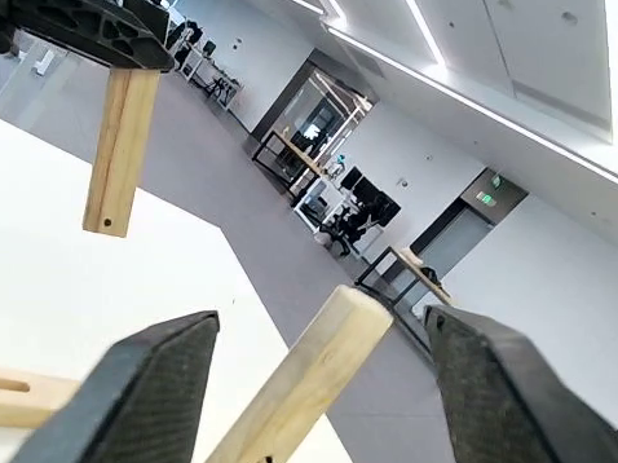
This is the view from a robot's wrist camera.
Q: Looking at this photo, what's the depth of the spot at 184,365?
[A] 0.158 meters [B] 0.040 meters [C] 0.080 meters [D] 0.020 meters
A: C
Q: How do the spot at 206,327 and the spot at 141,369 compare, which is closer to the camera?
[A] the spot at 141,369 [B] the spot at 206,327
A: A
Q: I want to know how far the spot at 471,326 is from the camera.
[A] 0.263 meters [B] 0.073 meters [C] 0.138 meters
A: B
Q: How much distance separates the camera from the spot at 83,402?
[A] 0.104 meters [B] 0.060 meters
A: B
Q: Tell me the distance from the viewpoint to the spot at 537,360.
[A] 0.032 meters [B] 0.234 meters [C] 0.121 meters [D] 0.062 meters
A: D
Q: How far off is the spot at 513,342 from whoever took this picture?
[A] 0.066 meters [B] 0.034 meters [C] 0.130 meters
A: A
Q: Roughly how far is the spot at 141,369 from the spot at 83,402 in the actual scene?
A: 0.009 meters
